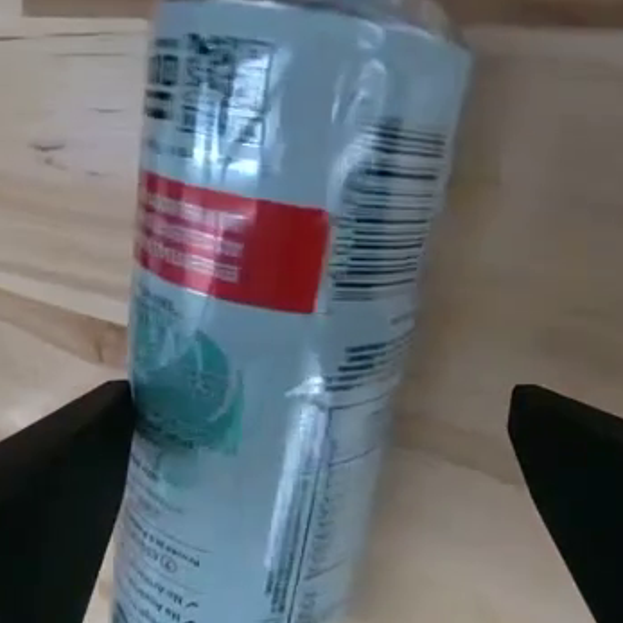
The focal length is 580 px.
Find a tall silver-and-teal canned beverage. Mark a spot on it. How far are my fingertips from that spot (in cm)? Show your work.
Where the fingertips would meet: pixel (338, 403), depth ≈ 10.9 cm
Tall silver-and-teal canned beverage: pixel (272, 342), depth ≈ 9.4 cm
Ahead = object depth - fingertip depth = 9.4 - 10.9 = -1.5 cm
Right of the fingertips ≈ -1.2 cm
Down from the fingertips ≈ -1.2 cm
Straight-line distance = sqrt(ahead^2 + right^2 + down^2) = sqrt((-1.5)^2 + (-1.2)^2 + (-1.2)^2) = 2.3 cm
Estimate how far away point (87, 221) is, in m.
0.18
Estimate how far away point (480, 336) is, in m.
0.13
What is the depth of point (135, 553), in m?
0.11
